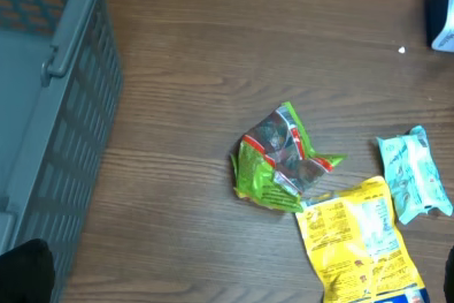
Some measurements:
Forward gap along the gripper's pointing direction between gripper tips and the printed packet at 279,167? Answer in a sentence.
Looking down the gripper's axis, the fingertips are behind the printed packet at 279,167 by 33.2cm.
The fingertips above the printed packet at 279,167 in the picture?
No.
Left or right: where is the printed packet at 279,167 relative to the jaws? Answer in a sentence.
From the hand's current position, the printed packet at 279,167 is to the right.
